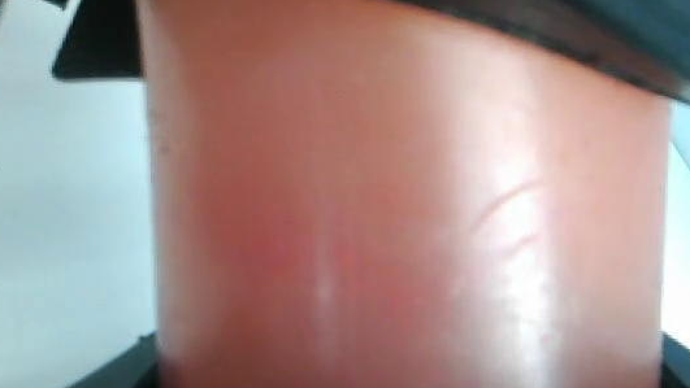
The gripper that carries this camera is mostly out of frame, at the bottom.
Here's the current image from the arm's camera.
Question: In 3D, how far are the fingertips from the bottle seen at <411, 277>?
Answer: That's about 6 centimetres.

